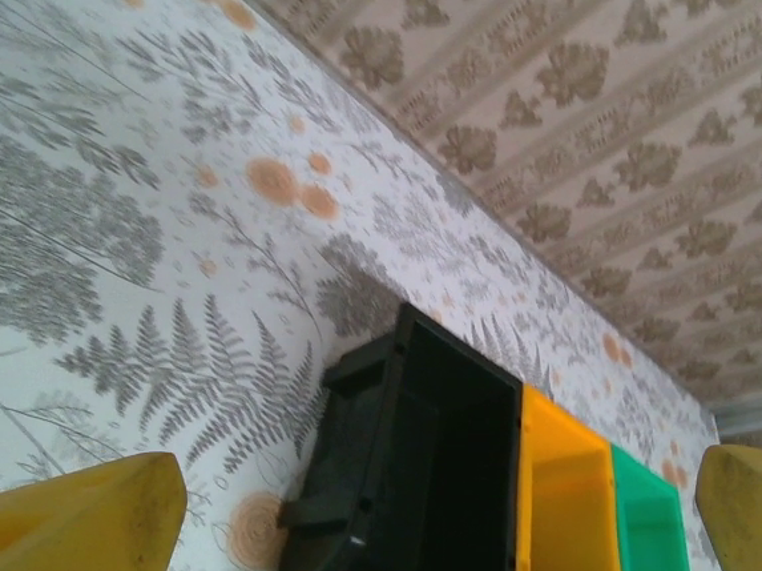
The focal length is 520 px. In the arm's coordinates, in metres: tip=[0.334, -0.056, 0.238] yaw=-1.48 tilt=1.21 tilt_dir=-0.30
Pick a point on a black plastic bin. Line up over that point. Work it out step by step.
Black plastic bin: pixel (403, 514)
Spot straight below the gripper: (80, 565)
Offset right in the image ≈ 0.185 m
Offset up in the image ≈ 0.041 m
Image right, in the arm's axes = (cos(yaw), sin(yaw)) = (cos(-1.48), sin(-1.48)) = (0.091, -0.996)
Image up, in the arm's axes = (-sin(yaw), cos(yaw)) = (0.996, 0.091)
Move = offset right × image right + offset up × image up = 0.185 × (0.091, -0.996) + 0.041 × (0.996, 0.091) = (0.058, -0.181) m
Target = tip + move = (0.334, -0.056) + (0.058, -0.181) = (0.392, -0.237) m
Length of the move = √(0.058² + (-0.181)²) = 0.190 m
Lined up before moving (within 0.02 m)? 0.190 ≥ 0.02, so no
